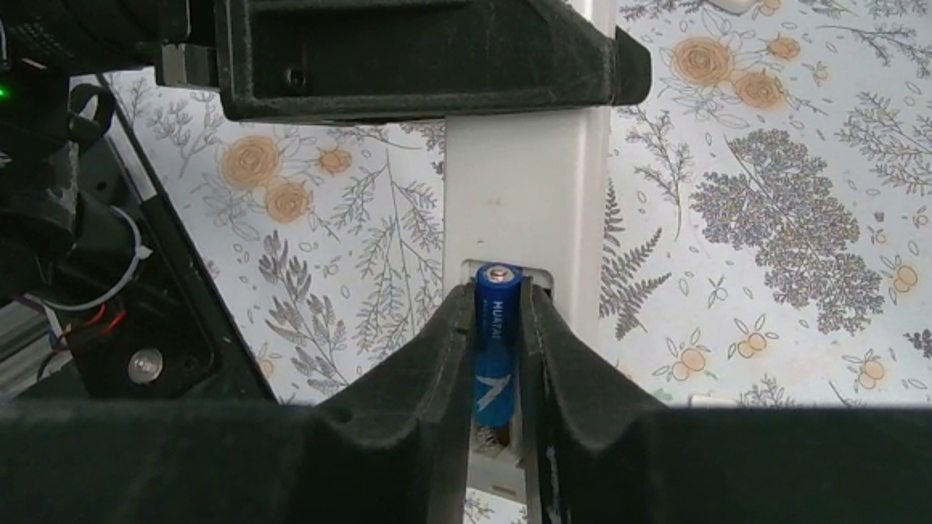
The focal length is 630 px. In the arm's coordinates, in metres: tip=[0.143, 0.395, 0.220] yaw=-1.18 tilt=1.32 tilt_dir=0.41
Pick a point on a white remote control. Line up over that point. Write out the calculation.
White remote control: at (527, 196)
Where the gripper would land: (497, 300)
Offset right in the image ≈ 0.008 m
Offset up in the image ≈ 0.017 m
Image right, in the arm's axes = (cos(yaw), sin(yaw)) = (cos(-1.18), sin(-1.18)) = (0.381, -0.925)
Image up, in the arm's axes = (-sin(yaw), cos(yaw)) = (0.925, 0.381)
Move = offset right * image right + offset up * image up = 0.008 * (0.381, -0.925) + 0.017 * (0.925, 0.381) = (0.019, -0.001) m
New position = tip + move = (0.143, 0.395) + (0.019, -0.001) = (0.162, 0.394) m
Distance to move = sqrt(0.019^2 + (-0.001)^2) = 0.019 m
Already lined up (within 0.02 m)? 0.019 < 0.02, so yes
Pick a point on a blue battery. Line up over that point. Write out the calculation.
Blue battery: at (495, 341)
Where the gripper would land: (497, 300)
Offset right in the image ≈ 0.000 m
Offset up in the image ≈ -0.012 m
Image right, in the arm's axes = (cos(yaw), sin(yaw)) = (cos(-1.18), sin(-1.18)) = (0.381, -0.925)
Image up, in the arm's axes = (-sin(yaw), cos(yaw)) = (0.925, 0.381)
Move = offset right * image right + offset up * image up = 0.000 * (0.381, -0.925) + (-0.012) * (0.925, 0.381) = (-0.011, -0.005) m
New position = tip + move = (0.143, 0.395) + (-0.011, -0.005) = (0.132, 0.390) m
Distance to move = sqrt((-0.011)^2 + (-0.005)^2) = 0.012 m
Already lined up (within 0.02 m)? 0.012 < 0.02, so yes
